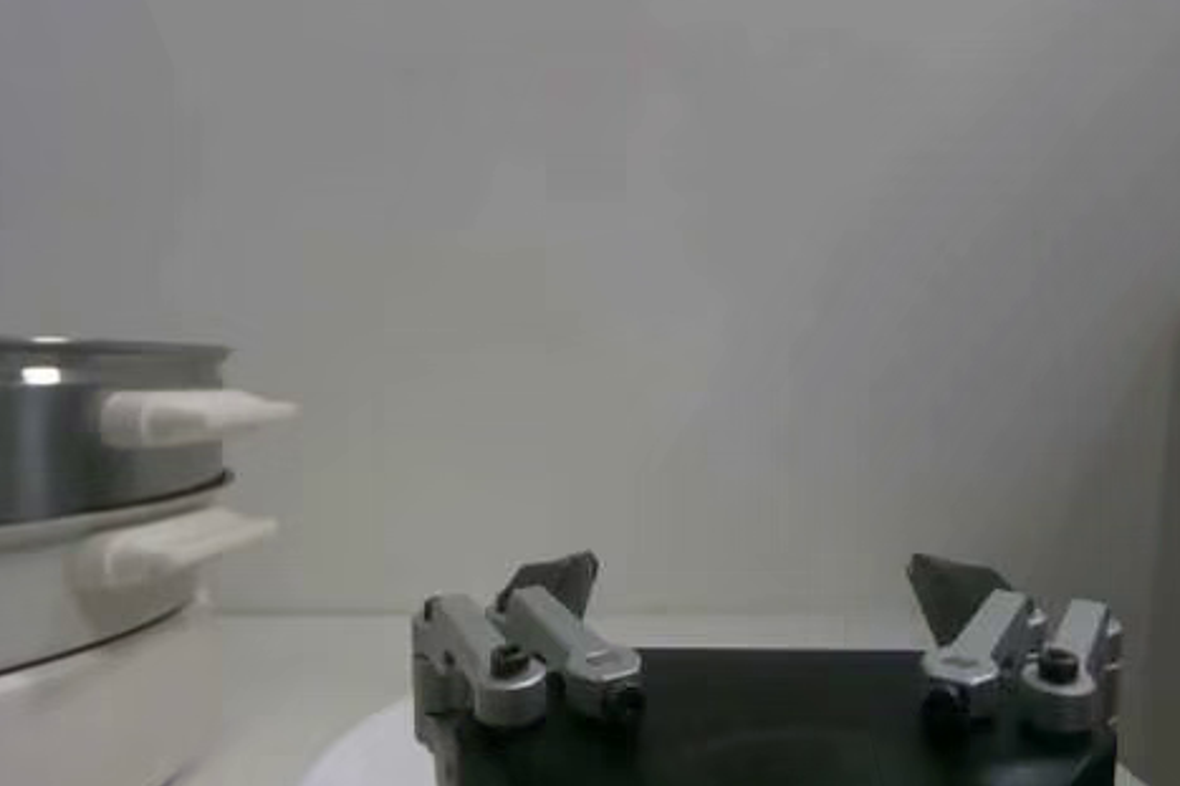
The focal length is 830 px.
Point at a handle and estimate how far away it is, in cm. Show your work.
Location: (147, 418)
Edge pixels: (99, 419), (289, 419)
Span in the image = 289 - 99 = 190 px
Actual span: about 8.7 cm
Depth = focal length * actual span / span in the image = 830 * 8.7 / 190 = 38.0 cm
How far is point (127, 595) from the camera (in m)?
0.369
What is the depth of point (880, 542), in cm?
78.6
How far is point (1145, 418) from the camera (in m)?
0.834
